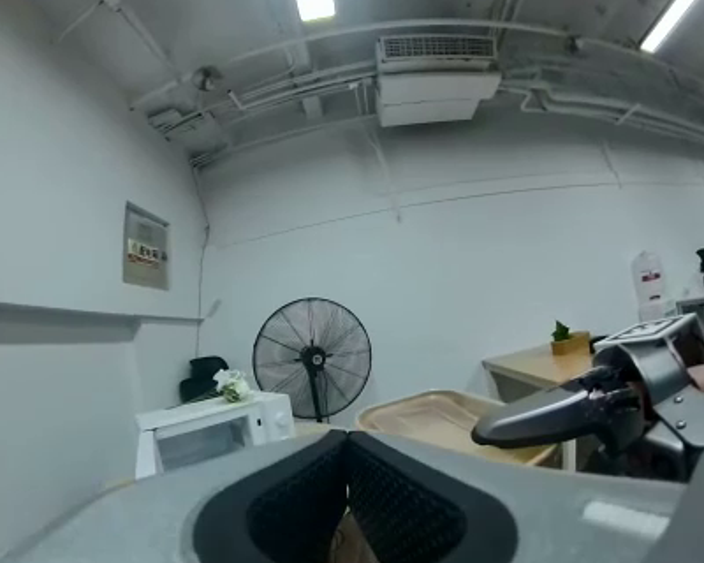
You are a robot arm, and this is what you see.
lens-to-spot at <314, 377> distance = 5.4ft
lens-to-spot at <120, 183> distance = 4.4ft
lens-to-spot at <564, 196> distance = 7.1ft
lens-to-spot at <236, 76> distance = 5.5ft
